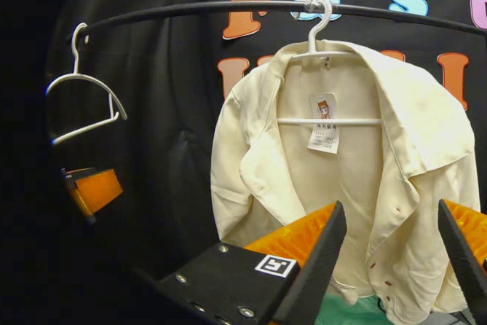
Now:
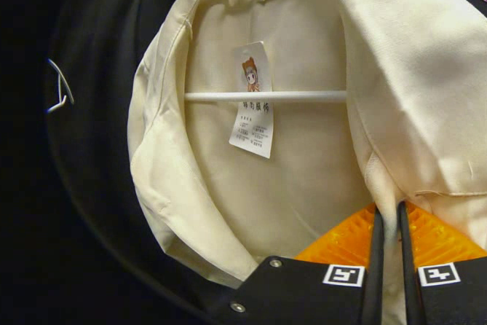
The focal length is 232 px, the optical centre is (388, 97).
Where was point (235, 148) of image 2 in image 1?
[310, 150]
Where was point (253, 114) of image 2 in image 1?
[325, 131]
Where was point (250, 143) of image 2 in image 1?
[323, 147]
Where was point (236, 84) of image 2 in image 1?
[312, 114]
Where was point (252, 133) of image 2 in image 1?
[324, 141]
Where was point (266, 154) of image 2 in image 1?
[334, 152]
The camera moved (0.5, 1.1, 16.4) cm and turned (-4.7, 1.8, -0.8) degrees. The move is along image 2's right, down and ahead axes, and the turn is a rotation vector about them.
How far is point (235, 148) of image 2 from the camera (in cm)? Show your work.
Match in image 1: (310, 150)
Lens distortion: too large to triangulate
Depth by eye ≈ 16.8 cm
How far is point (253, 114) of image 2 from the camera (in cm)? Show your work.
Match in image 1: (325, 131)
Lens distortion: too large to triangulate
Depth by eye ≈ 16.2 cm
